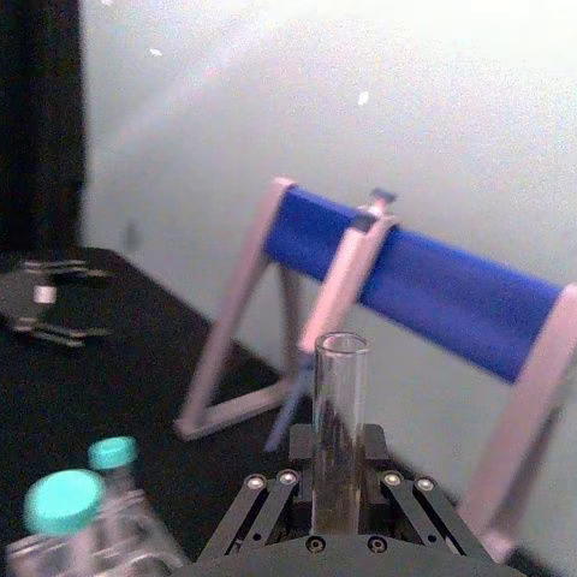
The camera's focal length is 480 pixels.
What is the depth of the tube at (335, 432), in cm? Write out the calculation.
True size ≈ 1.4 cm
Endpoints: (314, 432), (362, 434)
Size in the image = √((362 − 314)² + (434 − 432)²) = 48 px
Depth = focal length × true size / size in the image = 480 × 1.4 / 48 = 14.0 cm
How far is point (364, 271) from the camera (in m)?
0.363
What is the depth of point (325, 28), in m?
0.520
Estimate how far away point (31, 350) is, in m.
0.584
